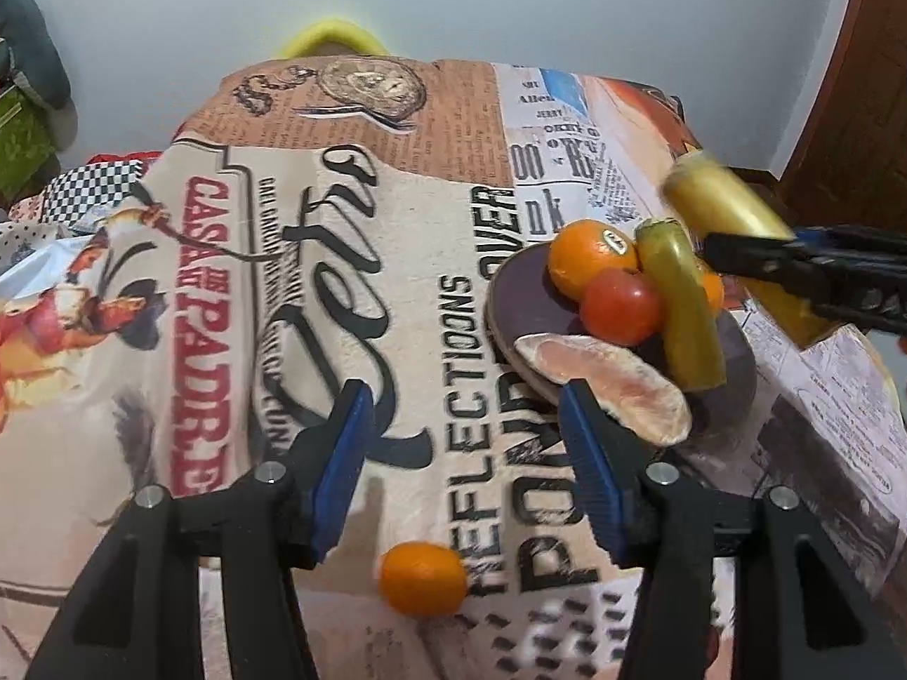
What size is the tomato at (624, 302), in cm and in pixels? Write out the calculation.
True size: about 4.2 cm
Edge pixels: (613, 342), (634, 272)
Size in the image = sqrt((634 - 613)^2 + (342 - 272)^2) = 73 px
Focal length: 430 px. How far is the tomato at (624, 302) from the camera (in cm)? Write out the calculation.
Depth = focal length * true size / size in the image = 430 * 4.2 / 73 = 24.7 cm
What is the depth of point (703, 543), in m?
0.054
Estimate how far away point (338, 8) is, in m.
0.981
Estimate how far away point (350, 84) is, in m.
0.425
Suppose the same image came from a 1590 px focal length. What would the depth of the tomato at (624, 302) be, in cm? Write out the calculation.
Depth = focal length * true size / size in the image = 1590 * 4.2 / 73 = 91.5 cm
